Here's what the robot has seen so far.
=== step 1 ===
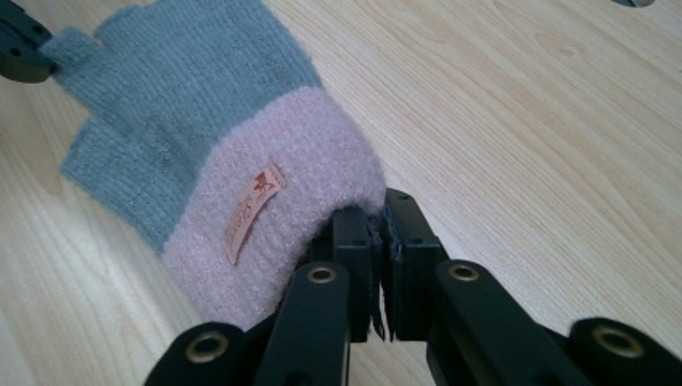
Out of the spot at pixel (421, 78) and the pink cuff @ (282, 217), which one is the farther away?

spot at pixel (421, 78)

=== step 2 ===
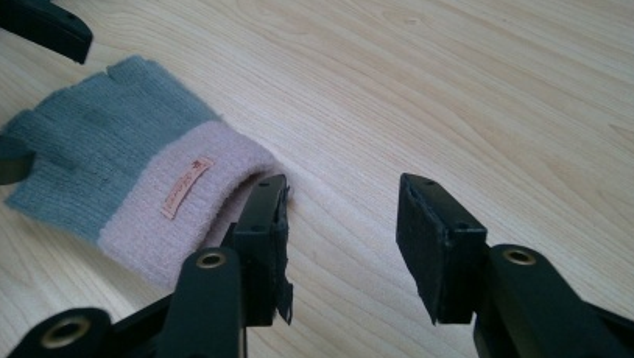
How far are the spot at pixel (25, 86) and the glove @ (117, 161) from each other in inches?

4.5

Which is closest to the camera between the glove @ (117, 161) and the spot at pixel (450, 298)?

spot at pixel (450, 298)

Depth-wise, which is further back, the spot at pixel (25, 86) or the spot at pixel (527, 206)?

spot at pixel (25, 86)

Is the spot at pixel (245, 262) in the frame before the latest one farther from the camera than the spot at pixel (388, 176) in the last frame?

No

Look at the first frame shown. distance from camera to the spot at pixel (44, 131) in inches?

7.2

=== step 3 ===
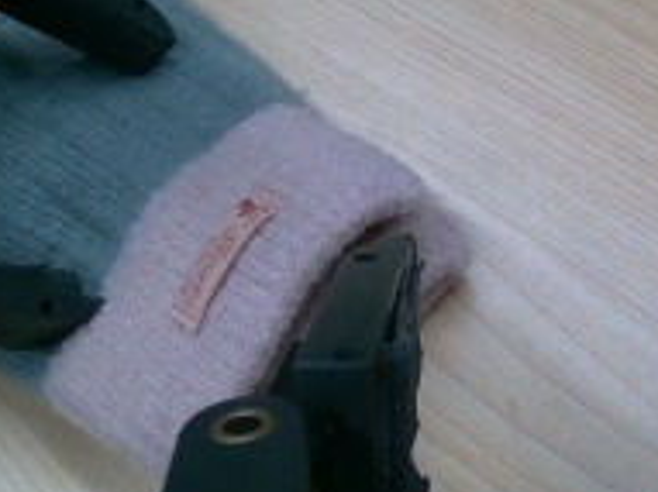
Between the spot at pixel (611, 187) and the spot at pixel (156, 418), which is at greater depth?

spot at pixel (611, 187)

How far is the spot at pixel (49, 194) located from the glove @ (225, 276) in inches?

2.7

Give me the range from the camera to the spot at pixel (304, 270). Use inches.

5.9

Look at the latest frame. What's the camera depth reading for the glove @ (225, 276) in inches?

6.2

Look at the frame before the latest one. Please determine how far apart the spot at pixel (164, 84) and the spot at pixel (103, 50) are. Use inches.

2.8

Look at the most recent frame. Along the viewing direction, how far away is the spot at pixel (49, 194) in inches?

8.0

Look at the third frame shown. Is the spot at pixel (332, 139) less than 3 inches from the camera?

No

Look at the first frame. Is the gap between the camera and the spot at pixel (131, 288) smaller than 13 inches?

Yes

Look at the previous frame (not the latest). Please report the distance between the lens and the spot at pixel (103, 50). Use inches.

9.8

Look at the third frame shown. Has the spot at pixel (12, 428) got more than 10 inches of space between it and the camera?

No

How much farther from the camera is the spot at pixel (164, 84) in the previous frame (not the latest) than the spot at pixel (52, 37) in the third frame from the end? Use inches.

3.2

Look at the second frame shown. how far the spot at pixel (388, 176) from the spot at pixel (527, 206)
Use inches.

3.2

